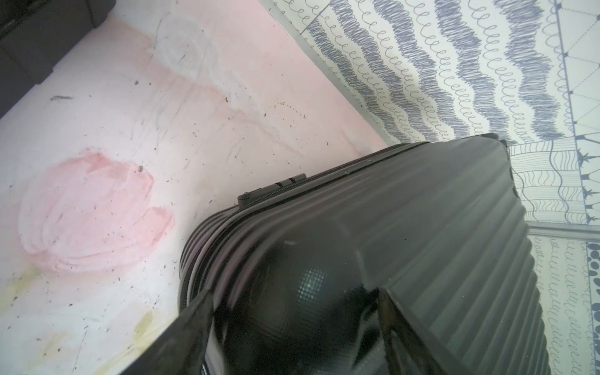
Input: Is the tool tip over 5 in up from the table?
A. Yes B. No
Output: A. Yes
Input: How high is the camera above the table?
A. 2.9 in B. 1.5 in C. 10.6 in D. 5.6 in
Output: C. 10.6 in
